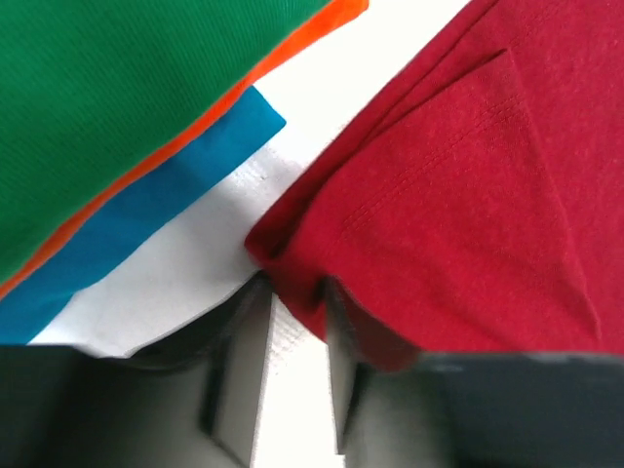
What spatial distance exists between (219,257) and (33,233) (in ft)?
0.277

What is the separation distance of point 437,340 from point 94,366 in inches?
7.31

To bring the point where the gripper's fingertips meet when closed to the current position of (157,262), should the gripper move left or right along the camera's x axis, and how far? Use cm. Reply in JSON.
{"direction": "left", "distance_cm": 5.0}

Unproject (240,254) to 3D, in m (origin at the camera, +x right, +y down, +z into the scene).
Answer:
(-0.027, 0.006, 0.147)

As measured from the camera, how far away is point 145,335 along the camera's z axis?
0.473ft

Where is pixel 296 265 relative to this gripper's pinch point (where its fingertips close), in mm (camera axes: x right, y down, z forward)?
(0, -6, 2)

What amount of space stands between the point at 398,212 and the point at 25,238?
130mm

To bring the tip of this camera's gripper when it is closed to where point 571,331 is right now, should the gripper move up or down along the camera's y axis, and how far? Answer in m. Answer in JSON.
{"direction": "down", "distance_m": 0.038}

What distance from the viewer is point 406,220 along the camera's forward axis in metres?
0.163

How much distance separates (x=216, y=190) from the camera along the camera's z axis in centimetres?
13.7

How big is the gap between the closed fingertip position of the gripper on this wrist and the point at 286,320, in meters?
0.024

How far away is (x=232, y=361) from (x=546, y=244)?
0.556 ft

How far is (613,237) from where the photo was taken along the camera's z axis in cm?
22.6

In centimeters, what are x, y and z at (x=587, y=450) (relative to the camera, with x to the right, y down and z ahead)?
(2.1, 1.6, 2.8)

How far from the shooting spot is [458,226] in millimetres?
173

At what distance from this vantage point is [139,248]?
0.438 feet

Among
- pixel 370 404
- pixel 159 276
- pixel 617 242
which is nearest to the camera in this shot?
pixel 370 404

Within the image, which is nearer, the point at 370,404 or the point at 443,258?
the point at 370,404

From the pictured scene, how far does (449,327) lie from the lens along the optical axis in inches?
7.67

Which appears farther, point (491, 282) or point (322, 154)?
point (491, 282)

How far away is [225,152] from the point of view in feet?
0.411

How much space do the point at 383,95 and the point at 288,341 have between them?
0.109 m

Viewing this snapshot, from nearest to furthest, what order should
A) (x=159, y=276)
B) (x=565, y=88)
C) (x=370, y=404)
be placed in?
1. (x=370, y=404)
2. (x=159, y=276)
3. (x=565, y=88)

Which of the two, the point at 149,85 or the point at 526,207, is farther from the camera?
the point at 526,207

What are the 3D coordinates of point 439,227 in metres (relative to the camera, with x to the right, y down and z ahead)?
(0.058, -0.005, 0.171)

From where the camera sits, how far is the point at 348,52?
5.43 inches

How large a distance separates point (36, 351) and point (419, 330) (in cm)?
17.7
